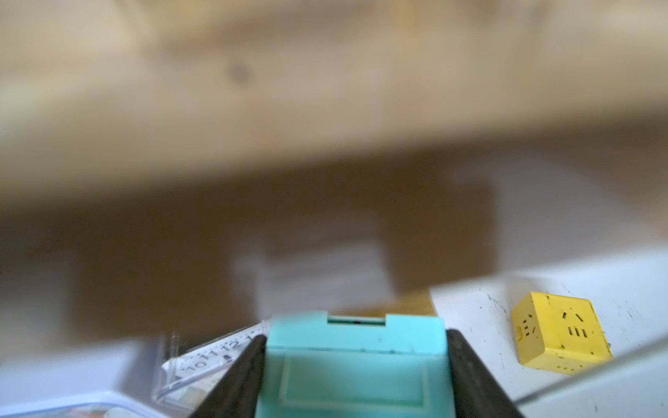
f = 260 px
Of point <257, 339> and point <526, 319>, which lies nearer to the camera?
point <257, 339>
camera to point <67, 401> distance pls
Measure in m. Round it. Number only.
0.12
Is point <563, 347> less than 0.4 meters away from where the picture was taken?
yes
